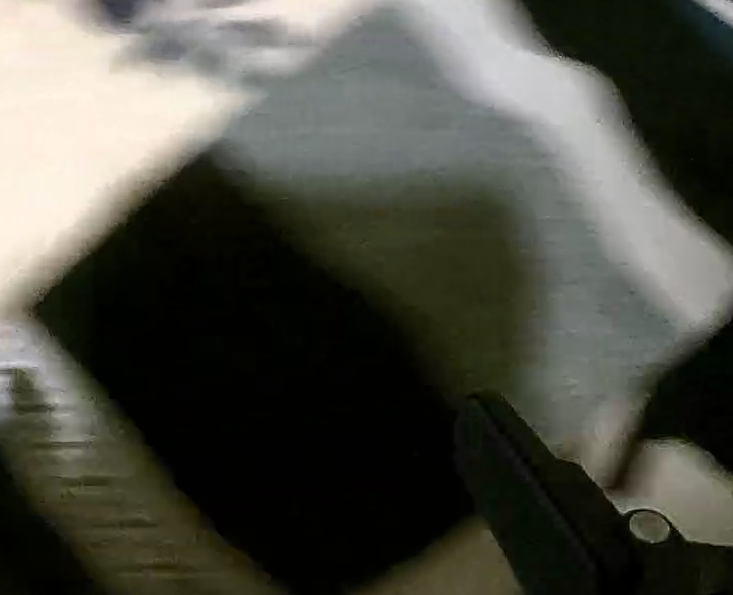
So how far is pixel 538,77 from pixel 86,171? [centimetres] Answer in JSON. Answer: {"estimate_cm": 15.4}
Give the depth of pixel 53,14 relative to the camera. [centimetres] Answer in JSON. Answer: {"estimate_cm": 18.0}
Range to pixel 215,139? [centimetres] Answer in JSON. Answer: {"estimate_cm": 18.0}
